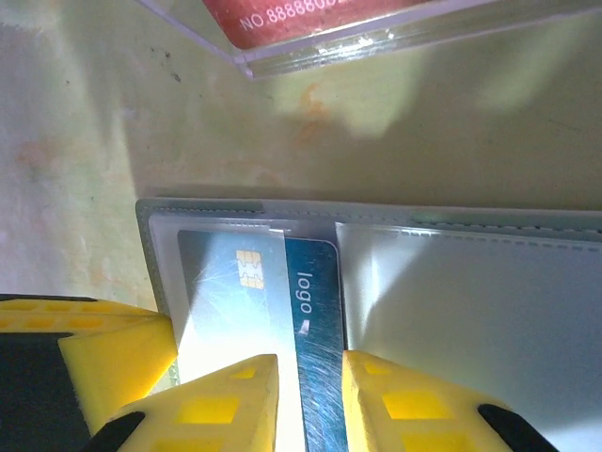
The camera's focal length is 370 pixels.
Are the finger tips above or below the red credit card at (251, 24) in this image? Below
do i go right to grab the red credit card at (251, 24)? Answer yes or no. No
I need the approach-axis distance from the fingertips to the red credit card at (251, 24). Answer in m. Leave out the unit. 0.019
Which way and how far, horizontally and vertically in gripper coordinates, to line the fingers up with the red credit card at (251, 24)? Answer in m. left: 0.013 / up: 0.079
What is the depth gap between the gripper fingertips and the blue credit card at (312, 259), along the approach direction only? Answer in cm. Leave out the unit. 1.0
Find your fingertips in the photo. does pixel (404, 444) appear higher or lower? Lower
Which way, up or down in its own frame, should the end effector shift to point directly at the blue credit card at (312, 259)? up
